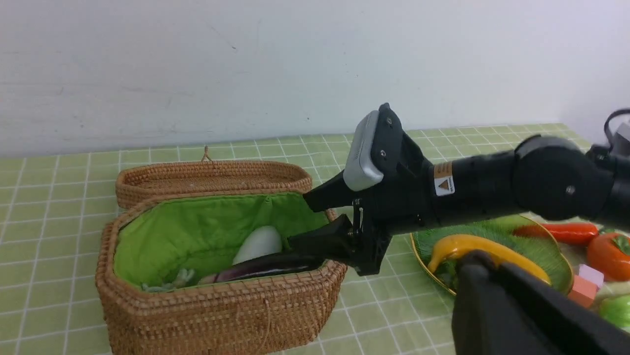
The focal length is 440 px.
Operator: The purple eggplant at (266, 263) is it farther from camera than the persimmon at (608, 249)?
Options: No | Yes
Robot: No
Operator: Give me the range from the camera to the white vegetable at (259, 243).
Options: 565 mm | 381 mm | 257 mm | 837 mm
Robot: 565 mm
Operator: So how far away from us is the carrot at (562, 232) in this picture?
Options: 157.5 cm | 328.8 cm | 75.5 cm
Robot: 75.5 cm
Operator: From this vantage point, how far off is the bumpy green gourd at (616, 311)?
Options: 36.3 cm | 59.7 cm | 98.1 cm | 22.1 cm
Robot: 59.7 cm
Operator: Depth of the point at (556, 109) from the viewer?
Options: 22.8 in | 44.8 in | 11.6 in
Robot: 44.8 in
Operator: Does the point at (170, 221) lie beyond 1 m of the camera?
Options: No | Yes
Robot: No
